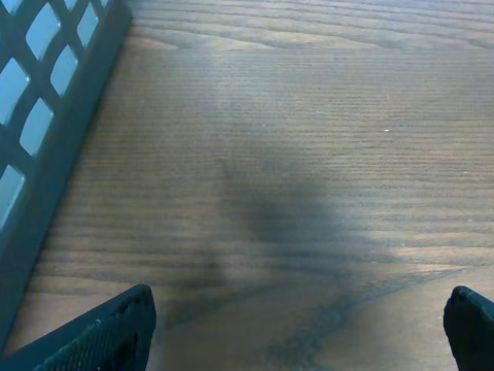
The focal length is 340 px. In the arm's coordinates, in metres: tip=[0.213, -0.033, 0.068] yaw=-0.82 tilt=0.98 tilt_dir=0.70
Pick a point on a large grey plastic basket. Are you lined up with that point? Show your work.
Large grey plastic basket: pixel (42, 42)
Where the gripper would land if lowered straight down: (282, 334)
Error right in the image ≈ -0.113 m
Error up in the image ≈ 0.109 m
Image right, in the arm's axes = (cos(yaw), sin(yaw)) = (cos(-0.82), sin(-0.82)) = (0.682, -0.731)
Image up, in the arm's axes = (-sin(yaw), cos(yaw)) = (0.731, 0.682)
Move = error right * image right + error up * image up = -0.113 * (0.682, -0.731) + 0.109 * (0.731, 0.682) = (0.003, 0.157) m
Target = tip + move = (0.213, -0.033) + (0.003, 0.157) = (0.216, 0.124) m
Distance to move = sqrt(0.003^2 + 0.157^2) = 0.157 m
Lined up (within 0.02 m)? 0.157 >= 0.02, so no
